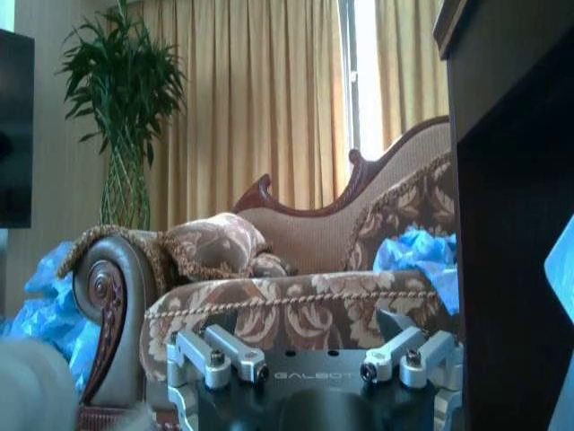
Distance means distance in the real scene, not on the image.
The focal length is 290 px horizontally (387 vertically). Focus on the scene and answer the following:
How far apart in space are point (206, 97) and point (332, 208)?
5.472 feet

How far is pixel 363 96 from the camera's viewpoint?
96.20 inches

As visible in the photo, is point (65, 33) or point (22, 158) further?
point (65, 33)

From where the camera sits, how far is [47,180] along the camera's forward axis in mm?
2280

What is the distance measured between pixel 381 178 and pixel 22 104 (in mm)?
2468

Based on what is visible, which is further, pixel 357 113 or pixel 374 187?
pixel 357 113

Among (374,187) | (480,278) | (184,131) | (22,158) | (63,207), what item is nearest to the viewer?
(480,278)

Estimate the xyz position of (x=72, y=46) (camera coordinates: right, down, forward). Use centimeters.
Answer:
(-185.6, -111.3, 246.6)

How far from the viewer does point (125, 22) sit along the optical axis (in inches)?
75.87

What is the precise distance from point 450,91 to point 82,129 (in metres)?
2.979

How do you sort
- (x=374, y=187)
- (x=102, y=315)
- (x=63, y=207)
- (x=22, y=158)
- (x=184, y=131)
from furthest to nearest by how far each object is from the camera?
(x=184, y=131)
(x=63, y=207)
(x=22, y=158)
(x=374, y=187)
(x=102, y=315)

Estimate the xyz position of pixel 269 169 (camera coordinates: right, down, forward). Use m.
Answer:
(-0.181, -0.342, 2.598)

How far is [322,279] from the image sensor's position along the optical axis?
33.89 inches

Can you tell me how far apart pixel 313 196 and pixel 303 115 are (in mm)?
535

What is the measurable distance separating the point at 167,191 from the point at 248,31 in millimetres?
1384

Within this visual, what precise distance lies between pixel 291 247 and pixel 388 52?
1.570m

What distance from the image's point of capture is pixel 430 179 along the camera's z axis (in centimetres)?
143.8

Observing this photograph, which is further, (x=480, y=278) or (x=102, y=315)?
(x=102, y=315)

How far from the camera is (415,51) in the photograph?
2352 millimetres

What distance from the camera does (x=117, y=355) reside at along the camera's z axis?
3.213 ft

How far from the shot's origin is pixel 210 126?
2.763m

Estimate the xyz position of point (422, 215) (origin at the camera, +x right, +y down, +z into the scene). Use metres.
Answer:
(0.633, -0.020, 1.386)

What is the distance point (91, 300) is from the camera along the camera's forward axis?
100.1cm
